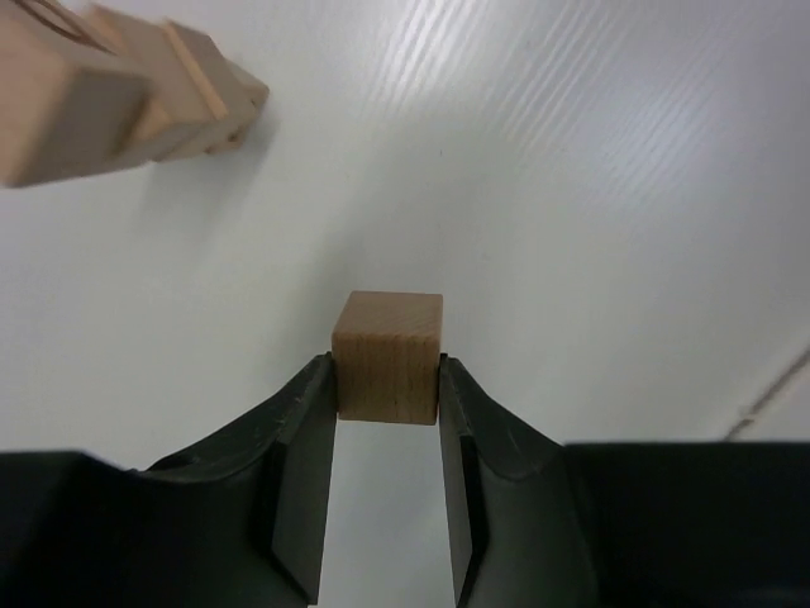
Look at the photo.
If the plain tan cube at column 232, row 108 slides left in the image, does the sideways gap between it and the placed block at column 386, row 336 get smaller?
no

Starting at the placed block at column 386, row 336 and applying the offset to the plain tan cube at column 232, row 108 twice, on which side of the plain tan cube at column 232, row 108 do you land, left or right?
left

